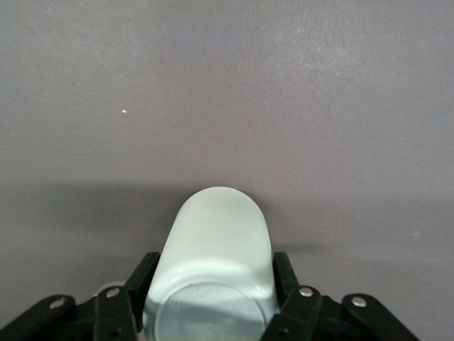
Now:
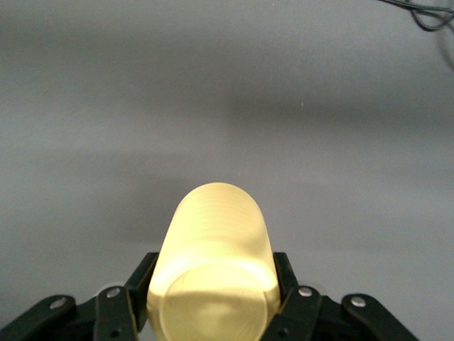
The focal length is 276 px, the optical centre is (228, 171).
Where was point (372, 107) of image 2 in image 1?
out of view
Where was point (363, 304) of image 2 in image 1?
on the gripper
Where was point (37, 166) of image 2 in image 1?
out of view
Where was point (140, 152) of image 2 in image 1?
out of view
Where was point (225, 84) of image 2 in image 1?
out of view
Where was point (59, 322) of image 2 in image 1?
on the gripper
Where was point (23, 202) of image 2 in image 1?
out of view
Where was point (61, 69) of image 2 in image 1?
out of view
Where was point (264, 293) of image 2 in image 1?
moved
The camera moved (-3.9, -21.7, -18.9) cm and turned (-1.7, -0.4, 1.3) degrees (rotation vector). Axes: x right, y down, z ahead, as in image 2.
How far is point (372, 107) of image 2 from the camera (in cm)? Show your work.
Same point in image 1: out of view, so can't triangulate
Depth by eye ≈ 33.0 cm
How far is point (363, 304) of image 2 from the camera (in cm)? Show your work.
Same point in image 1: it moves with the camera, so can't triangulate
Depth by eye ≈ 10.1 cm
